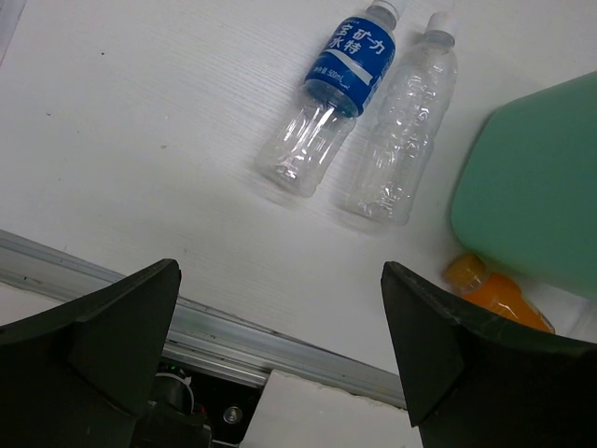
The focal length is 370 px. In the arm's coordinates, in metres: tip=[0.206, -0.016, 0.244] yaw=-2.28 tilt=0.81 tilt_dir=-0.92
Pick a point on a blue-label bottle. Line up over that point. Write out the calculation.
Blue-label bottle: pixel (345, 77)
Where the gripper would land: (238, 221)
Error right in the picture ≈ 0.090 m
Error up in the picture ≈ 0.131 m
Picture right, in the arm's axes = (cos(yaw), sin(yaw)) = (cos(-2.28), sin(-2.28)) = (-0.651, -0.759)
Picture up, in the arm's axes = (-sin(yaw), cos(yaw)) = (0.759, -0.651)
Move = error right × picture right + error up × picture up = 0.090 × (-0.651, -0.759) + 0.131 × (0.759, -0.651) = (0.041, -0.154) m
Goal = tip + move = (0.206, -0.016) + (0.041, -0.154) = (0.247, -0.170) m
Distance to move = √(0.041² + (-0.154)²) = 0.159 m
Lined up before moving (within 0.02 m)? 0.159 ≥ 0.02, so no
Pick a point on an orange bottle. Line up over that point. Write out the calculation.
Orange bottle: pixel (488, 289)
Where the gripper would land: (238, 221)
Error right in the picture ≈ 0.260 m
Error up in the picture ≈ -0.072 m
Picture right, in the arm's axes = (cos(yaw), sin(yaw)) = (cos(-2.28), sin(-2.28)) = (-0.651, -0.759)
Picture up, in the arm's axes = (-sin(yaw), cos(yaw)) = (0.759, -0.651)
Move = error right × picture right + error up × picture up = 0.260 × (-0.651, -0.759) + (-0.072) × (0.759, -0.651) = (-0.224, -0.150) m
Goal = tip + move = (0.206, -0.016) + (-0.224, -0.150) = (-0.018, -0.166) m
Distance to move = √((-0.224)² + (-0.150)²) = 0.270 m
Lined up before moving (within 0.02 m)? 0.270 ≥ 0.02, so no
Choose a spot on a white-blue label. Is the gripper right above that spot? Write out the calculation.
White-blue label: pixel (355, 60)
Where the gripper would land: (238, 221)
Error right in the picture ≈ 0.098 m
Error up in the picture ≈ 0.146 m
Picture right, in the arm's axes = (cos(yaw), sin(yaw)) = (cos(-2.28), sin(-2.28)) = (-0.651, -0.759)
Picture up, in the arm's axes = (-sin(yaw), cos(yaw)) = (0.759, -0.651)
Move = error right × picture right + error up × picture up = 0.098 × (-0.651, -0.759) + 0.146 × (0.759, -0.651) = (0.047, -0.169) m
Goal = tip + move = (0.206, -0.016) + (0.047, -0.169) = (0.253, -0.185) m
Distance to move = √(0.047² + (-0.169)²) = 0.175 m
Lined up (within 0.02 m)? 0.175 ≥ 0.02, so no
